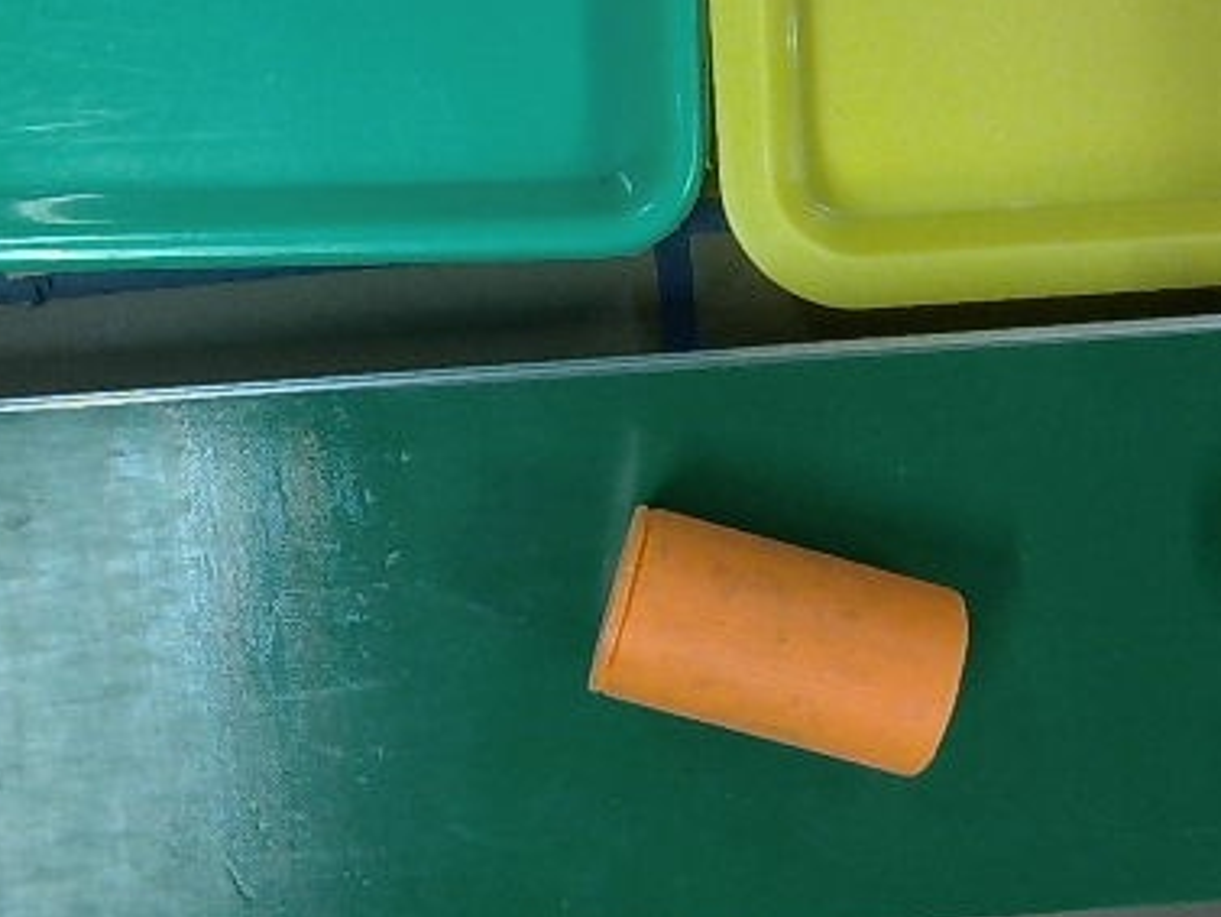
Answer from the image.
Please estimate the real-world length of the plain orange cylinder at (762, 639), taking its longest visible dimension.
Based on the photo, the length of the plain orange cylinder at (762, 639) is estimated at 8.3 cm.
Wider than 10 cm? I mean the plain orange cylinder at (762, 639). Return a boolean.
false
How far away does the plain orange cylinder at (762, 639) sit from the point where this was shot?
The camera depth at the plain orange cylinder at (762, 639) is 34.9 cm.
